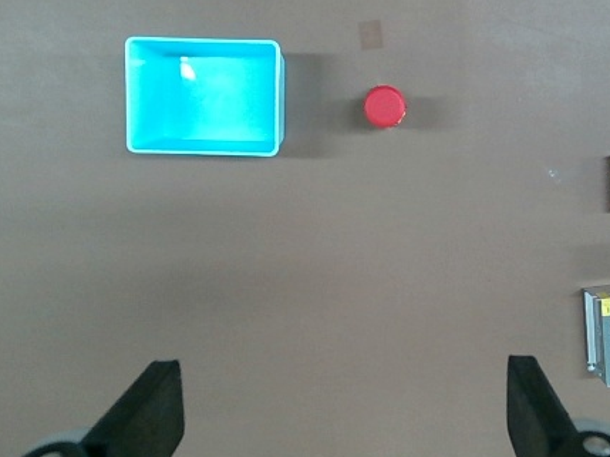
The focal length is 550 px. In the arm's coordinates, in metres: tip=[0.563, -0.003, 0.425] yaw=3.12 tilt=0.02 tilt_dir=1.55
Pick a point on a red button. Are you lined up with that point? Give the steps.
Red button: at (386, 107)
Where the gripper would land: (373, 178)
Error right in the image ≈ 0.014 m
Error up in the image ≈ 0.076 m
Image right, in the arm's axes = (cos(yaw), sin(yaw)) = (cos(3.12), sin(3.12)) = (-1.000, 0.022)
Image up, in the arm's axes = (-sin(yaw), cos(yaw)) = (-0.022, -1.000)
Move = error right × image right + error up × image up = 0.014 × (-1.000, 0.022) + 0.076 × (-0.022, -1.000) = (-0.016, -0.076) m
New position = tip + move = (0.563, -0.003) + (-0.016, -0.076) = (0.547, -0.079) m
Length of the move = √((-0.016)² + (-0.076)²) = 0.078 m
Lined up (within 0.02 m)? 0.078 ≥ 0.02, so no
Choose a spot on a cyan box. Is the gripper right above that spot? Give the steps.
Cyan box: at (279, 98)
Where the gripper would land: (373, 178)
Error right in the image ≈ -0.088 m
Error up in the image ≈ 0.086 m
Image right, in the arm's axes = (cos(yaw), sin(yaw)) = (cos(3.12), sin(3.12)) = (-1.000, 0.022)
Image up, in the arm's axes = (-sin(yaw), cos(yaw)) = (-0.022, -1.000)
Move = error right × image right + error up × image up = -0.088 × (-1.000, 0.022) + 0.086 × (-0.022, -1.000) = (0.086, -0.088) m
New position = tip + move = (0.563, -0.003) + (0.086, -0.088) = (0.649, -0.091) m
Length of the move = √(0.086² + (-0.088)²) = 0.123 m
Lined up (within 0.02 m)? 0.123 ≥ 0.02, so no
